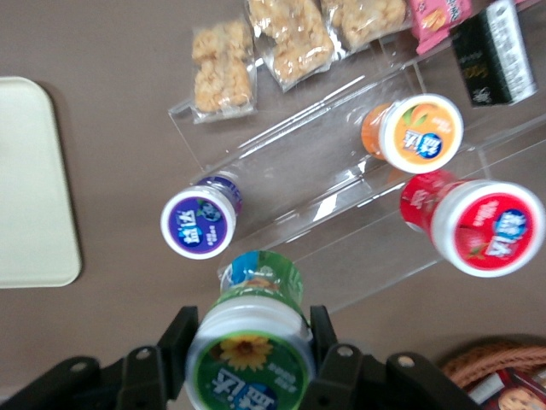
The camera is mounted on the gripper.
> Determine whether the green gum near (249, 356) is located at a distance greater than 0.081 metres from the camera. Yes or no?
yes
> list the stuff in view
Four white-lidded containers, a clear plastic tray, wrapped snacks, a pink packet, a black box with a barcode, a pale flat tray or board, a woven basket with packages, and black gripper fingers.
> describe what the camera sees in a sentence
A black gripper is at a green-labelled container with a white lid, with purple, orange and red ones around a clear plastic tray and packaged snacks at the top, all on a grayish-brown surface.
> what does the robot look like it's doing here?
It seems to be picking up or placing a green-labelled container near a clear tray.
